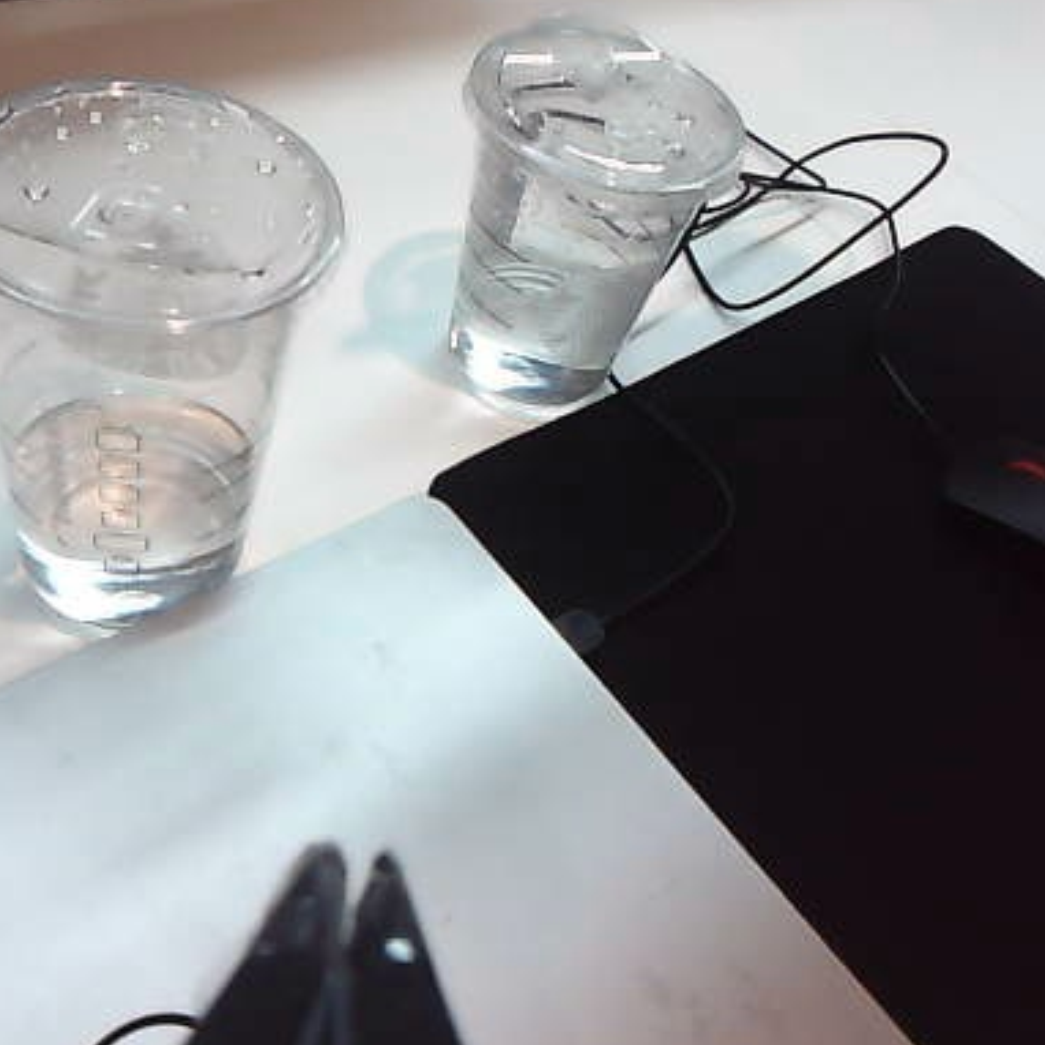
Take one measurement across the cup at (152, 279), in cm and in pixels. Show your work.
Actual size ≈ 15.1 cm
Edges: (95, 80), (234, 567)
Size in the image = √((234 − 95)² + (567 − 80)²) = 506 px
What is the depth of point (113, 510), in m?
0.337
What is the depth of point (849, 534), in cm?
47.0
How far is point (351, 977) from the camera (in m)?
0.305
